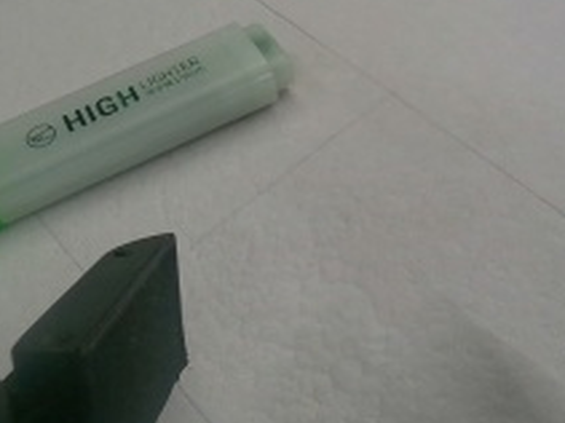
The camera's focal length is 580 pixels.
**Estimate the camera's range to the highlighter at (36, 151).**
approx. 14.2 centimeters

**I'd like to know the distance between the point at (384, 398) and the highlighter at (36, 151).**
approx. 9.8 centimeters

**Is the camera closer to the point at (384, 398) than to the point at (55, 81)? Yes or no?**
yes

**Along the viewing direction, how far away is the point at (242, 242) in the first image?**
approx. 14.0 centimeters

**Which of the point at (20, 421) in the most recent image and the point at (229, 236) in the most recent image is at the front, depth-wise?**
the point at (20, 421) in the most recent image

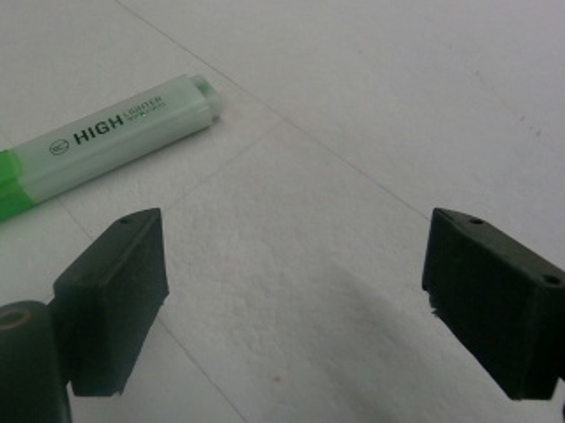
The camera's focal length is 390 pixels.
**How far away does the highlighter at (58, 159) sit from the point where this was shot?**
approx. 13.5 centimeters

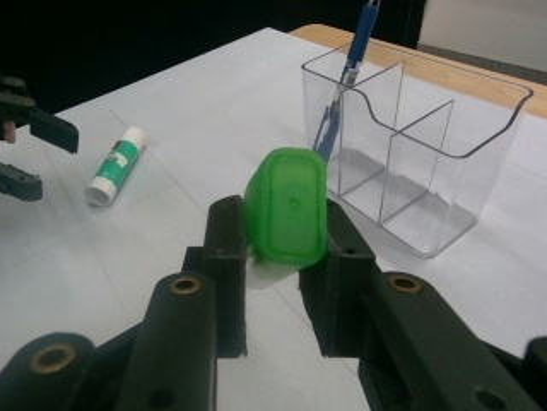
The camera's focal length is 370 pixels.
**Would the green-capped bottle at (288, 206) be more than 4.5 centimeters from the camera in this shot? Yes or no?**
yes

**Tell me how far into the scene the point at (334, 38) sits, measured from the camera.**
approx. 60.2 centimeters

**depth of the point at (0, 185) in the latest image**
approx. 23.3 centimeters

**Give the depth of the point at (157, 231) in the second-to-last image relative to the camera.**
approx. 9.0 centimeters

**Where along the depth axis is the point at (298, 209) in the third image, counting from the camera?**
approx. 8.4 centimeters

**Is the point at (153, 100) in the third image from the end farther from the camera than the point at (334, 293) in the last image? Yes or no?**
yes

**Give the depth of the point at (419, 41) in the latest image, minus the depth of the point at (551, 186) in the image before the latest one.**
168.9 centimeters

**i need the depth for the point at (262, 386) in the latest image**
approx. 20.9 centimeters

